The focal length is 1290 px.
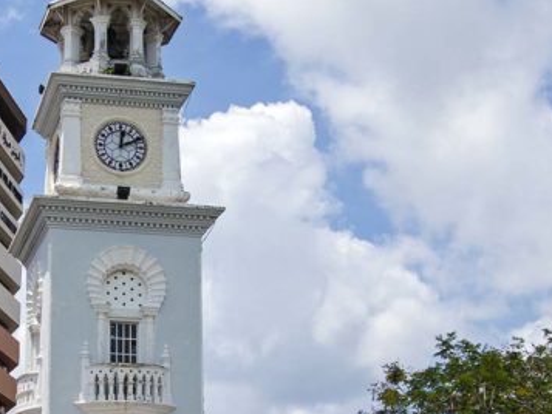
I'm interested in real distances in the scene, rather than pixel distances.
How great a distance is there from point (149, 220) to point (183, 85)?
472 cm

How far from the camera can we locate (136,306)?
38292mm

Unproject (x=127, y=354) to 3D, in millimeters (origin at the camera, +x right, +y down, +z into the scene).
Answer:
(-4409, 4391, 37974)

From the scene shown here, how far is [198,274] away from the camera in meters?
39.1

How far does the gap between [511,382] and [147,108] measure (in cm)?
1477

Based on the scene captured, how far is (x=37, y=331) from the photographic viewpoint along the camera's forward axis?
38.7 meters

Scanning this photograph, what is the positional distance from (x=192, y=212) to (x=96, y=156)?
357 cm

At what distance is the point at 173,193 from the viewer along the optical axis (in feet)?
131

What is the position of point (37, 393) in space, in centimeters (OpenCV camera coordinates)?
(-706, 553, 3753)

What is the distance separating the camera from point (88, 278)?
3798 centimetres

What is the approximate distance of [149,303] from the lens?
126 ft

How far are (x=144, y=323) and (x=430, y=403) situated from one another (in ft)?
30.7

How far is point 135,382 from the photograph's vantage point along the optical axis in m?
37.0

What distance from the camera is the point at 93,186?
39245mm

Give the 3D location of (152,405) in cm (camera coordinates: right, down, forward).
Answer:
(-355, 573, 3676)

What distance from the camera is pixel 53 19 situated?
42.8m

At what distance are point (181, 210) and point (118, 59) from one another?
6.52 metres
